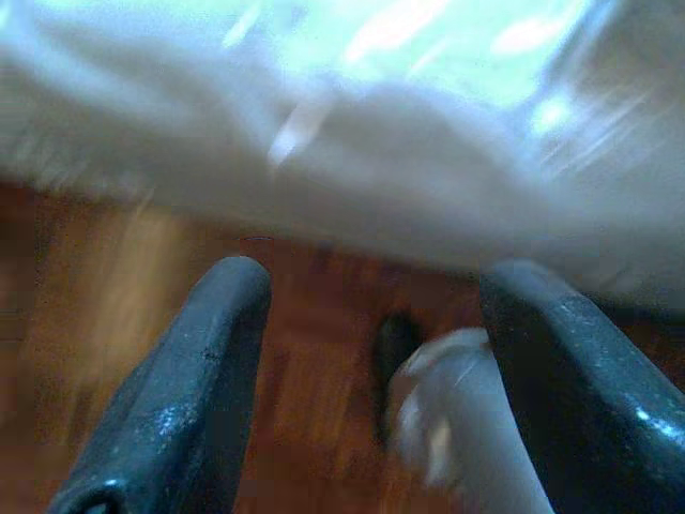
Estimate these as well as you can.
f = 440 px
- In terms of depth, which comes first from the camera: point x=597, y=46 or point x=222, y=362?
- point x=222, y=362
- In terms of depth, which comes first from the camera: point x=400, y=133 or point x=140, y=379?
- point x=140, y=379
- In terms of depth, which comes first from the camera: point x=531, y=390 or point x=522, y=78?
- point x=531, y=390
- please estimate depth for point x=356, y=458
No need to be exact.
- 65 cm
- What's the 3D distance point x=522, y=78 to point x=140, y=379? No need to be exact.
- 21 cm
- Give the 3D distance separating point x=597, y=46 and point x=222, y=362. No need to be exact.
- 23 cm
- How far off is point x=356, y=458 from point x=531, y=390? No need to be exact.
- 64 cm
